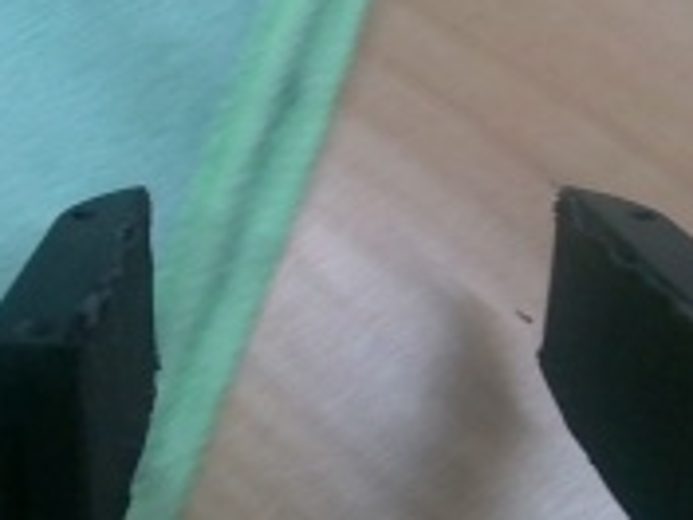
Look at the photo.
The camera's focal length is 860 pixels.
The spot at pixel column 179, row 261 is how far from the camera?
A: 8.2cm
B: 12.3cm
B
I'm wondering how far the spot at pixel column 474, row 514 is from the spot at pixel column 143, row 344.
A: 5.4cm
B: 3.6cm
C: 2.5cm
D: 8.0cm
A
Estimate how far from the lens the spot at pixel column 41, row 352 is.
A: 23.9cm
B: 45.5cm
C: 12.5cm
D: 6.6cm
D
Please compare the spot at pixel column 143, row 344 and the spot at pixel column 163, row 435 and say which is nearer to the camera.
A: the spot at pixel column 143, row 344
B: the spot at pixel column 163, row 435
A
Work out how much farther the spot at pixel column 474, row 514 lies from the camera than the spot at pixel column 679, row 317 does.
A: 1.4cm
B: 4.3cm
C: 2.1cm
D: 3.0cm
B
How far apart are the spot at pixel column 679, row 317 and the spot at pixel column 179, row 261 in real space, point to point?
A: 14.6cm
B: 7.1cm
B
Please report the distance between the lens and the spot at pixel column 171, row 72.
A: 13.2cm
B: 20.9cm
A
